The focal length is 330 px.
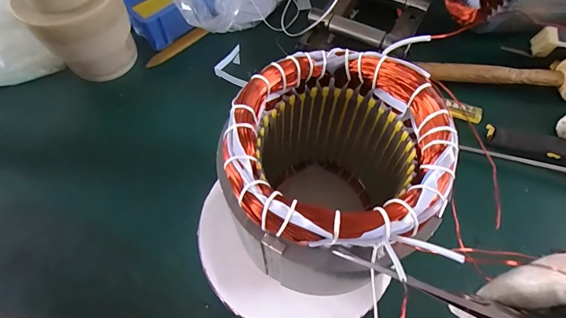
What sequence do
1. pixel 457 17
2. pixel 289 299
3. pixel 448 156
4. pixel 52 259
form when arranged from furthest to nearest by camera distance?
pixel 457 17 > pixel 52 259 > pixel 289 299 > pixel 448 156

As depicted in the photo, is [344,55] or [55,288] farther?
[55,288]

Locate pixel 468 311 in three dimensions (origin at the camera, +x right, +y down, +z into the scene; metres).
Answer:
(0.088, 0.073, 0.158)

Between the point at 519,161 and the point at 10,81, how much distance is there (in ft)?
2.121

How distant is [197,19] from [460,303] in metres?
0.427

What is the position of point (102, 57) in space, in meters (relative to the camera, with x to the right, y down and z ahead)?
(-0.226, -0.127, 0.413)

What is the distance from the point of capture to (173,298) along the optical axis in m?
0.316

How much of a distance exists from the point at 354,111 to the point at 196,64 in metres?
0.290

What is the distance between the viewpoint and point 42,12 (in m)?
0.352

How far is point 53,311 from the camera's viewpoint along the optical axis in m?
0.315

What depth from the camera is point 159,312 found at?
31.1 centimetres

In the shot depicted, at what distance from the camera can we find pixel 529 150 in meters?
0.385

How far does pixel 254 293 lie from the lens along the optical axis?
0.994 feet

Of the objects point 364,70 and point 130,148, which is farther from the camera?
point 130,148

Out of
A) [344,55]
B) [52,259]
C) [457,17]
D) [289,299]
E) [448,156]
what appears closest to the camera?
[448,156]

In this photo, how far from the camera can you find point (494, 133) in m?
0.396

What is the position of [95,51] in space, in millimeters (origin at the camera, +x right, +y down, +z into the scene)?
(-226, -129, 397)

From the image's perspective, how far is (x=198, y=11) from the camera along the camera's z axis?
17.31 inches

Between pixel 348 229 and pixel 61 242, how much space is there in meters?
0.341

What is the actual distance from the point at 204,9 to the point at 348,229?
15.52 inches

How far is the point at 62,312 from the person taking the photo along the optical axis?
12.31 inches

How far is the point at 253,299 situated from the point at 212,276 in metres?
0.045

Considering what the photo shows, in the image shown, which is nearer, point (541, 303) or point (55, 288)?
point (541, 303)
